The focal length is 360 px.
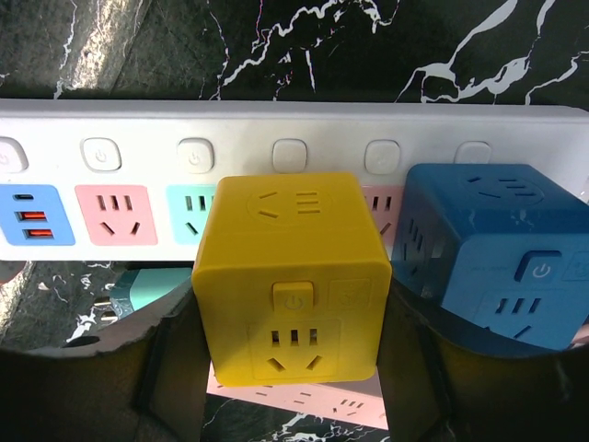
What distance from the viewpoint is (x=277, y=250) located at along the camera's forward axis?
0.109m

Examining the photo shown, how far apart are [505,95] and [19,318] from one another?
0.332 m

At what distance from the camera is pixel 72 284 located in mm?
234

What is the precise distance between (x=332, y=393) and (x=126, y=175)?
19.1 cm

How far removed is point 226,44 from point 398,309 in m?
0.139

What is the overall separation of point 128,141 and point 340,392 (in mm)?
204

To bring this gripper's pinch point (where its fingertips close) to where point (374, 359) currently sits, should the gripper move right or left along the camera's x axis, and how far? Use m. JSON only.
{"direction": "right", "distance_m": 0.029}

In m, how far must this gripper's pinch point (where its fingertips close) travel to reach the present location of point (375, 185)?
0.059

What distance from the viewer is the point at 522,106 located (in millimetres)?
175

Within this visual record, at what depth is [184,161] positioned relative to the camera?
0.161 m

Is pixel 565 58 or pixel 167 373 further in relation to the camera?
pixel 565 58

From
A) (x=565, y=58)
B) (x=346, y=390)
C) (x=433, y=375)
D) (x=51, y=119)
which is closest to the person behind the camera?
(x=433, y=375)

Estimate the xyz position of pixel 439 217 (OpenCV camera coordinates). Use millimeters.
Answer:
(54, -3, 137)

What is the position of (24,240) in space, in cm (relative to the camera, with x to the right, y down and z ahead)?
(-13.8, 0.8, 17.9)

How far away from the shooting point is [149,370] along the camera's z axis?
0.076 m

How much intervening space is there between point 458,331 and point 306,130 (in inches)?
4.21

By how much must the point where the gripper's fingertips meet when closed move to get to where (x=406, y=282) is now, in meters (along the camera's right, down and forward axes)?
(0.053, 0.008, 0.022)

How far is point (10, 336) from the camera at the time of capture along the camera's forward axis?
10.08 inches

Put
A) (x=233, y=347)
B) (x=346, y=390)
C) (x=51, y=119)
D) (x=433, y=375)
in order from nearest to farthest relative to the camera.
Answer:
(x=433, y=375) < (x=233, y=347) < (x=51, y=119) < (x=346, y=390)

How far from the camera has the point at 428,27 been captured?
16.3 cm

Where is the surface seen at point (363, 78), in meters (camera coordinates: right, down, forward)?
(0.032, -0.071, 0.174)

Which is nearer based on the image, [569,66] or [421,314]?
[421,314]

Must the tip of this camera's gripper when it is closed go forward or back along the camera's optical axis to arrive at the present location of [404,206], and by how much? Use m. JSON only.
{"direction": "forward", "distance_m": 0.023}

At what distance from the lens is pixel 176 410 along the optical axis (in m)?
0.091

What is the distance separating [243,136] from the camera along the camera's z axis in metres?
0.157

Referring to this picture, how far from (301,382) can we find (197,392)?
1.53 inches

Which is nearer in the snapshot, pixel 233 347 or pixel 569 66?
pixel 233 347
